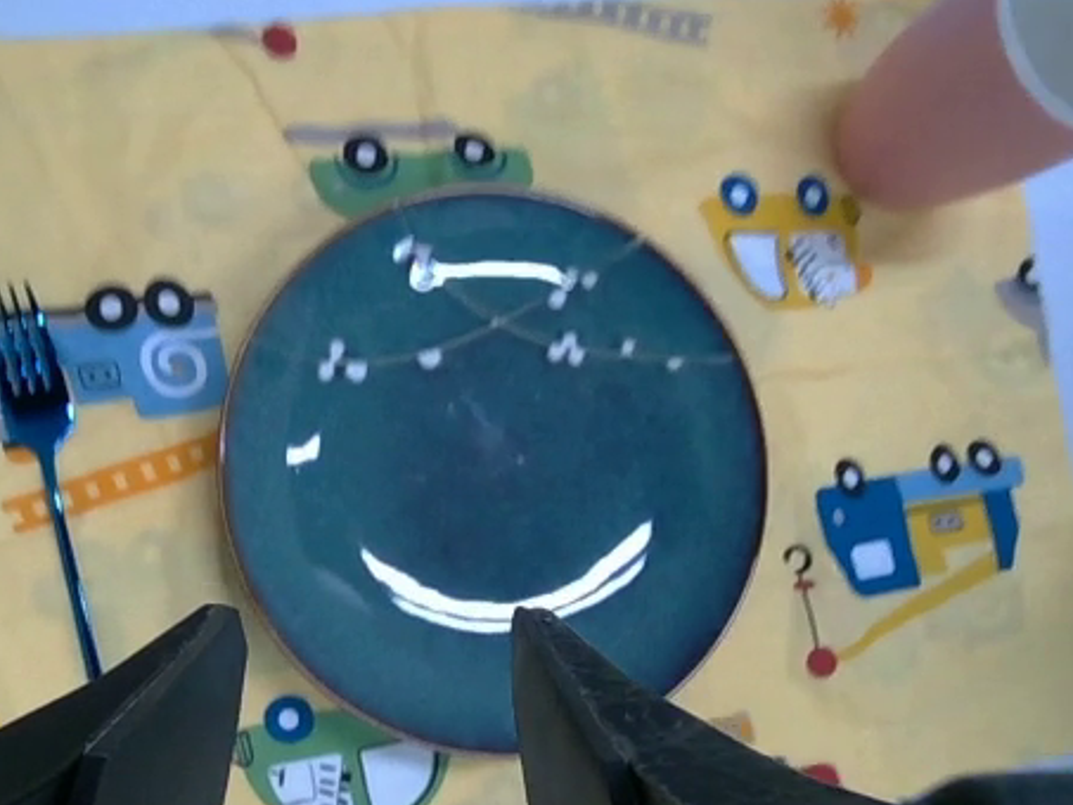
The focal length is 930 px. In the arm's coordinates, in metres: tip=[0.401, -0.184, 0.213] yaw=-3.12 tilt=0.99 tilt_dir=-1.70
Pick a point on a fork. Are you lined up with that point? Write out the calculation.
Fork: at (24, 356)
Spot straight below the gripper: (279, 610)
Offset right in the image ~ -0.090 m
Offset up in the image ~ 0.092 m
Image right, in the arm's axes = (cos(yaw), sin(yaw)) = (cos(-3.12), sin(-3.12)) = (-1.000, -0.022)
Image up, in the arm's axes = (-sin(yaw), cos(yaw)) = (0.022, -1.000)
Move = offset right * image right + offset up * image up = -0.090 * (-1.000, -0.022) + 0.092 * (0.022, -1.000) = (0.092, -0.090) m
Goal = tip + move = (0.401, -0.184) + (0.092, -0.090) = (0.493, -0.274) m
Distance to move = sqrt(0.092**2 + (-0.090)**2) = 0.129 m
Lined up (within 0.02 m)? 0.129 >= 0.02, so no
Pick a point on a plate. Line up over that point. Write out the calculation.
Plate: at (491, 415)
Spot straight below the gripper: (279, 610)
Offset right in the image ~ 0.085 m
Offset up in the image ~ 0.076 m
Image right, in the arm's axes = (cos(yaw), sin(yaw)) = (cos(-3.12), sin(-3.12)) = (-1.000, -0.022)
Image up, in the arm's axes = (-sin(yaw), cos(yaw)) = (0.022, -1.000)
Move = offset right * image right + offset up * image up = 0.085 * (-1.000, -0.022) + 0.076 * (0.022, -1.000) = (-0.083, -0.078) m
Goal = tip + move = (0.401, -0.184) + (-0.083, -0.078) = (0.318, -0.262) m
Distance to move = sqrt((-0.083)**2 + (-0.078)**2) = 0.114 m
Lined up already (within 0.02 m)? 0.114 >= 0.02, so no
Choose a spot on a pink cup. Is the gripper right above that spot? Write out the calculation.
Pink cup: at (1029, 65)
Spot straight below the gripper: (279, 610)
Offset right in the image ~ 0.267 m
Offset up in the image ~ 0.198 m
Image right, in the arm's axes = (cos(yaw), sin(yaw)) = (cos(-3.12), sin(-3.12)) = (-1.000, -0.022)
Image up, in the arm's axes = (-sin(yaw), cos(yaw)) = (0.022, -1.000)
Move = offset right * image right + offset up * image up = 0.267 * (-1.000, -0.022) + 0.198 * (0.022, -1.000) = (-0.263, -0.204) m
Goal = tip + move = (0.401, -0.184) + (-0.263, -0.204) = (0.138, -0.388) m
Distance to move = sqrt((-0.263)**2 + (-0.204)**2) = 0.333 m
Lined up (within 0.02 m)? 0.333 >= 0.02, so no
